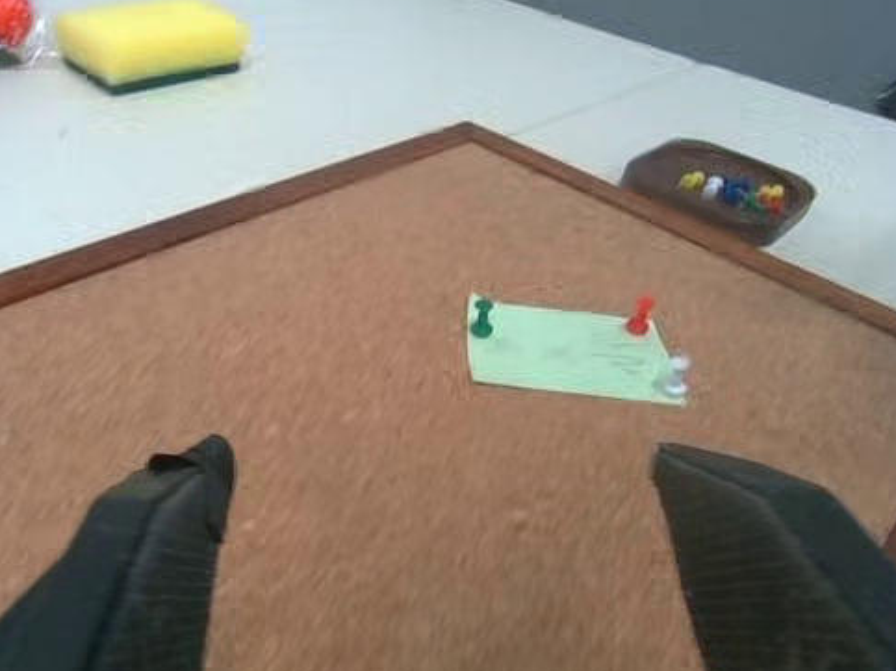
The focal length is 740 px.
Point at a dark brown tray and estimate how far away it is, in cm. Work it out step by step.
Location: (653, 173)
Edges: (646, 153), (797, 219)
Span in the image = √((797 - 646)² + (219 - 153)²) = 165 px
Actual span ≈ 9.2 cm
Depth = focal length · actual span / span in the image = 740 · 9.2 / 165 = 41.3 cm
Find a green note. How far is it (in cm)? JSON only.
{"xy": [576, 353], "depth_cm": 26.4}
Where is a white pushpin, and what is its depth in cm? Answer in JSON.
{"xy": [674, 386], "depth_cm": 25.0}
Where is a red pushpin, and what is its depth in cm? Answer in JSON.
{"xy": [637, 325], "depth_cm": 27.6}
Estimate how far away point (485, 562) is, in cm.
19.1
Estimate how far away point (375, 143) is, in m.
0.41
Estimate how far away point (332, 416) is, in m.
0.23
